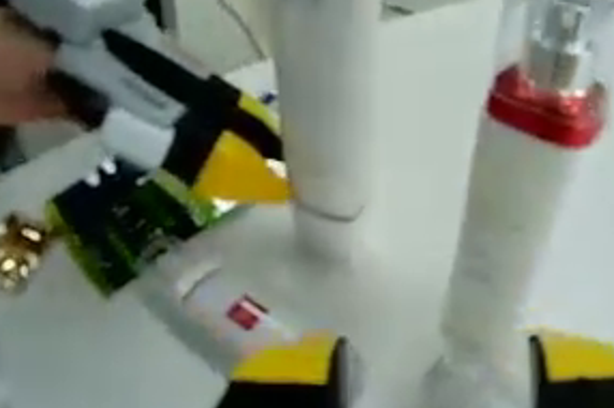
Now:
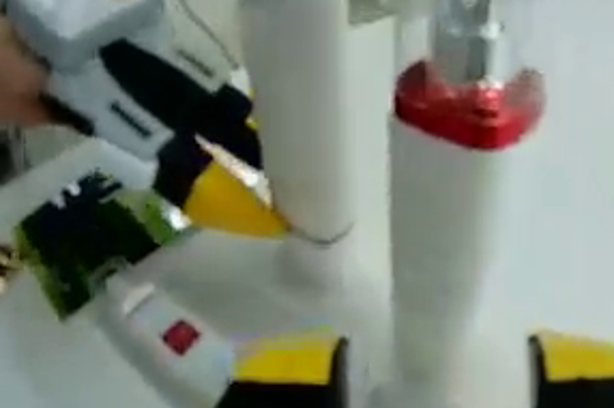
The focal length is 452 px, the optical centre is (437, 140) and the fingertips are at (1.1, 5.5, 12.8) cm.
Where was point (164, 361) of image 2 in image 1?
[226, 337]
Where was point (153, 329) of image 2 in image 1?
[216, 306]
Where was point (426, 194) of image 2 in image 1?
[503, 182]
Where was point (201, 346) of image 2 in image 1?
[267, 321]
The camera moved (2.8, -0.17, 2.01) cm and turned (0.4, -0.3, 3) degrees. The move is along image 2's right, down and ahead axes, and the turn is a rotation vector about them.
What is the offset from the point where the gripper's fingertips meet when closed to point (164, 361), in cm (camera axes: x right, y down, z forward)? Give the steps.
Match in image 1: (226, 337)
Lens distortion: too large to triangulate
Depth by eye ≈ 14.5 cm
Right of the camera ≈ -11.3 cm
Down from the camera ≈ 9.1 cm
From the fingertips = (right, down, depth) − fingertips = (-11.3, 9.1, 14.5) − (1.1, 5.5, 12.8) = (-12.4, 3.6, 1.7) cm
Would closing now pinch that exact spot? no
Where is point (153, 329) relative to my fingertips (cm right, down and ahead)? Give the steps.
Match in image 1: (216, 306)
Lens distortion: too large to triangulate
Depth by eye ≈ 15.3 cm
Right of the camera ≈ -12.1 cm
Down from the camera ≈ 8.1 cm
From the fingertips = (right, down, depth) − fingertips = (-12.1, 8.1, 15.3) − (1.1, 5.5, 12.8) = (-13.2, 2.6, 2.5) cm
Would closing now pinch that exact spot? no
